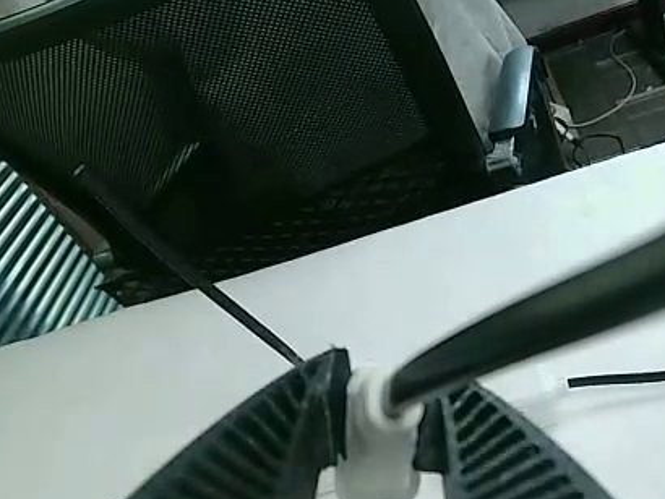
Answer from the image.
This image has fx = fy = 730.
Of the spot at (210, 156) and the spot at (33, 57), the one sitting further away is the spot at (210, 156).
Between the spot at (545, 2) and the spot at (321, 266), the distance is 1.248 m.
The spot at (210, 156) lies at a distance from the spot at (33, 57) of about 0.163 m.
